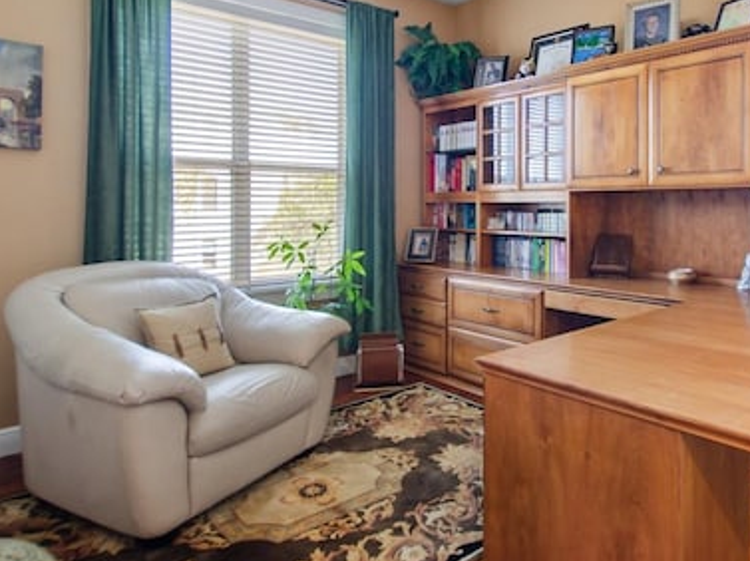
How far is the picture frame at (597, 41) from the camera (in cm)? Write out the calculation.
Opposite edges: (573, 44), (616, 44)
Real size ≈ 27.0 cm
Size in the image = 616 − 573 = 43 px
Focal length ≈ 570 px
Distance = focal length × real size ÷ size in the image = 570 × 27.0 ÷ 43 = 357.9 cm
